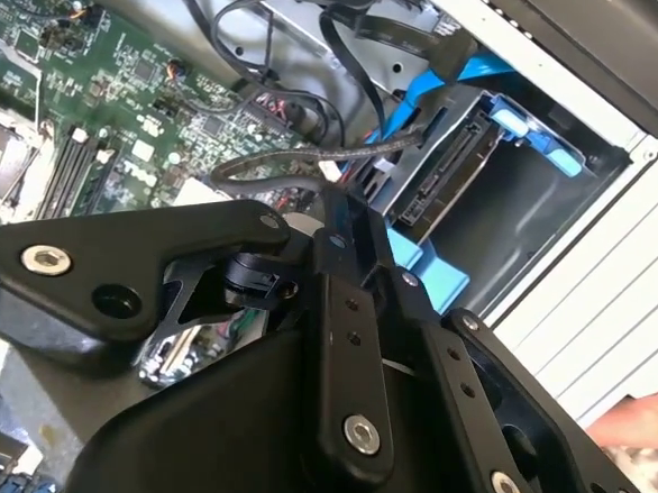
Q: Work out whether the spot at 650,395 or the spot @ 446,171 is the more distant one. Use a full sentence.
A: Out of the spot at 650,395 and the spot @ 446,171, the one further from the camera is the spot at 650,395.
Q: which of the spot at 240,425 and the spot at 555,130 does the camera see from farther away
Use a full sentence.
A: Comparing how far the spot at 240,425 and the spot at 555,130 are from the camera, the farther is the spot at 555,130.
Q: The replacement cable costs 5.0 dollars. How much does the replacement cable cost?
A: The replacement cable costs 5.0 dollars.
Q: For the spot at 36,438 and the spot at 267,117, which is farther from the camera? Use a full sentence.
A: From the camera's viewpoint, the farther of the spot at 36,438 and the spot at 267,117 is the spot at 267,117.
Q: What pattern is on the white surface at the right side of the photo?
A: Parallel straight lines
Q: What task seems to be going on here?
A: A gripper is being used to work on parts inside an open computer case.
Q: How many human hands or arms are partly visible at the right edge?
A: One
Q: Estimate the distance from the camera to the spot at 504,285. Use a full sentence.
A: From where the picture was taken, the spot at 504,285 is about 8.7 inches away.
